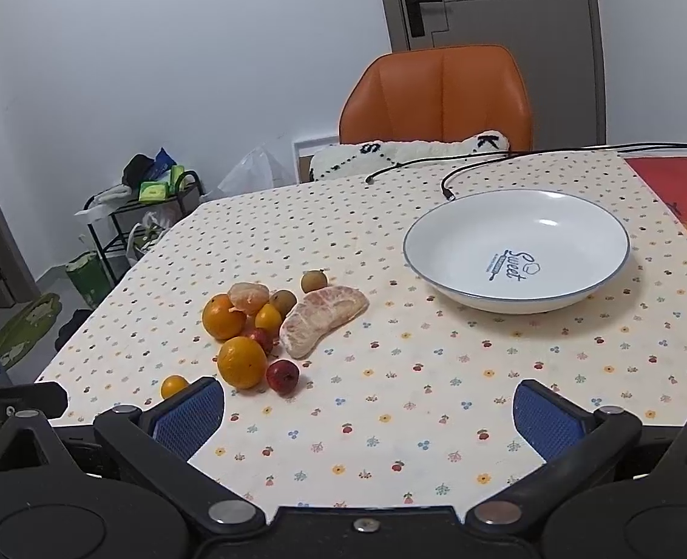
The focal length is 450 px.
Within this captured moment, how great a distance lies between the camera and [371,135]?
1.049 m

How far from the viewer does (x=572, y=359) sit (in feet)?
0.954

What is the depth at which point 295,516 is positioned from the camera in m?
0.058

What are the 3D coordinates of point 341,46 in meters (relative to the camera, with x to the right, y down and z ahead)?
(-0.015, -0.941, 1.671)

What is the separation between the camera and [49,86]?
1.893 m

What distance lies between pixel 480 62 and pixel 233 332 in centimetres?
84.1

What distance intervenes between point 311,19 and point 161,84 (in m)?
0.763

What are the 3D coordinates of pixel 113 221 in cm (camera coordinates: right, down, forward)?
(-117.8, -29.1, 210.3)

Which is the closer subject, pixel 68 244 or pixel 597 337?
pixel 597 337

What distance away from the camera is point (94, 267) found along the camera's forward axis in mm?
2057

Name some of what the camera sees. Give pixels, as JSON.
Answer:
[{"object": "plate", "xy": [433, 273]}]

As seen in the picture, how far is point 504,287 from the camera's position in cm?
37.6

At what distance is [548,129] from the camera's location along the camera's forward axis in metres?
1.695

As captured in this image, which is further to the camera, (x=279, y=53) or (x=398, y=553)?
(x=279, y=53)

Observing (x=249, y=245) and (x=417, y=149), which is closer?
(x=249, y=245)

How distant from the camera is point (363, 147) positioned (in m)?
1.012

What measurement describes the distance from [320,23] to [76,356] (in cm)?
164.6

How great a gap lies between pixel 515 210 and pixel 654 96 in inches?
46.88
